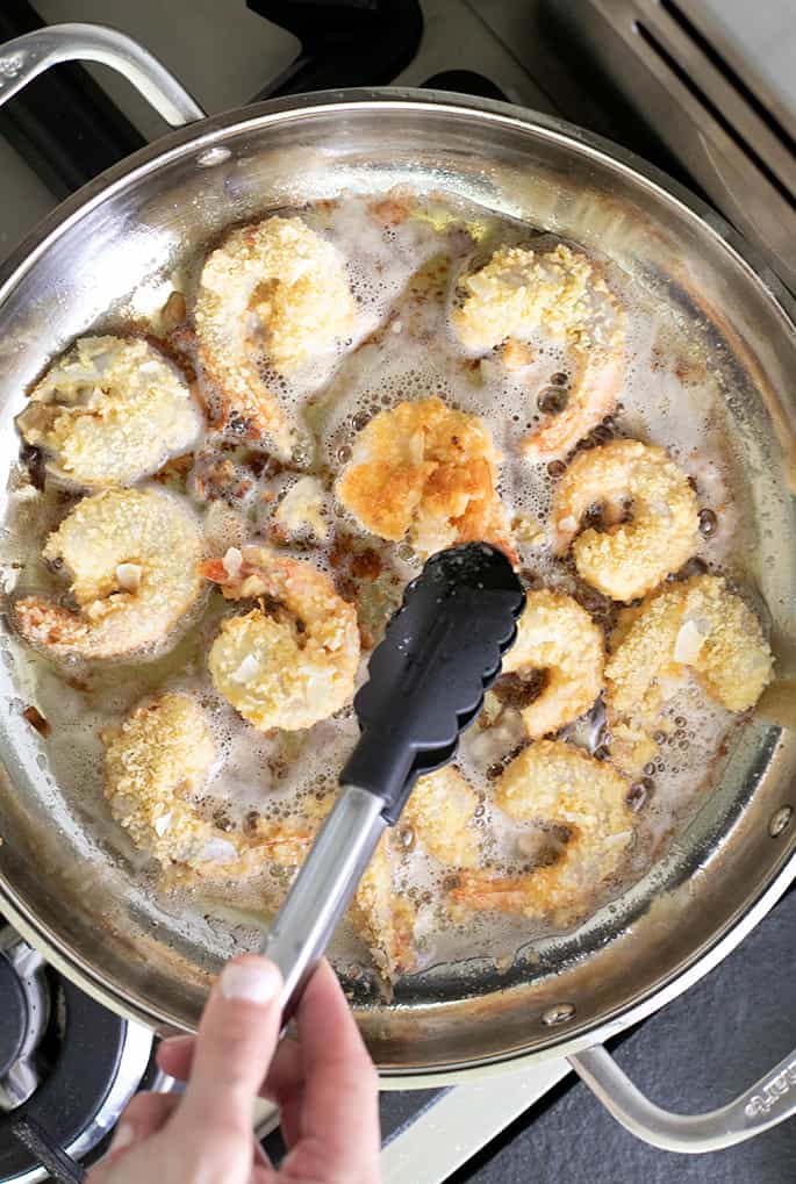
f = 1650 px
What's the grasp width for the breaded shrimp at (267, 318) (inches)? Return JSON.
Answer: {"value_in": 2.3}
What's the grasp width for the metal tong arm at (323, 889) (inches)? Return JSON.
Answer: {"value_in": 0.6}
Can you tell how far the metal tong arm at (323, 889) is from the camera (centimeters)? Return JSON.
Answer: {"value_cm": 47.3}
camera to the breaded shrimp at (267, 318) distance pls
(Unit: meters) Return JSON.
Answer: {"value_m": 0.614}
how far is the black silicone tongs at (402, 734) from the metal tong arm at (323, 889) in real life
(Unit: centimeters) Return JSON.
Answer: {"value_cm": 5.3}
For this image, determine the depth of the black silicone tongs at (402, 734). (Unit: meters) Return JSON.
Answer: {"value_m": 0.494}
